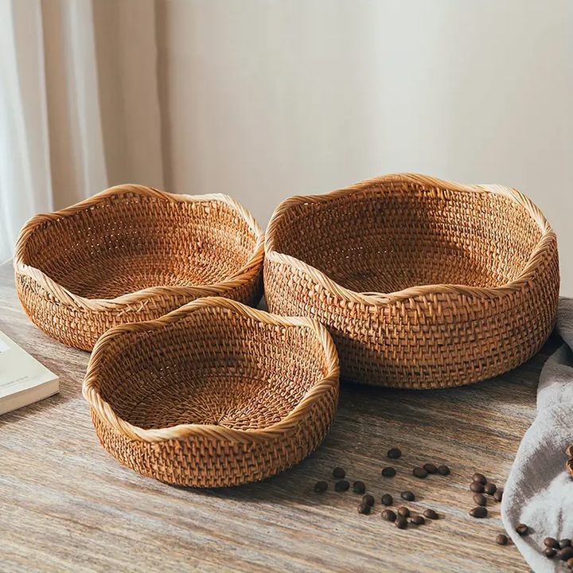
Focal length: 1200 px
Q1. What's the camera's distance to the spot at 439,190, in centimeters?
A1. 119.9

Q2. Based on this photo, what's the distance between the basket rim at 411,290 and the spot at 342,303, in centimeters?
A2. 5.9

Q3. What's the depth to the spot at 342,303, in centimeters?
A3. 99.7

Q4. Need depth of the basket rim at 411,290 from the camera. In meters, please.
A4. 0.977

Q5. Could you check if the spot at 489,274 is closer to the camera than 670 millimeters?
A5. nope

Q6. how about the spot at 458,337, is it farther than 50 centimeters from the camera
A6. yep

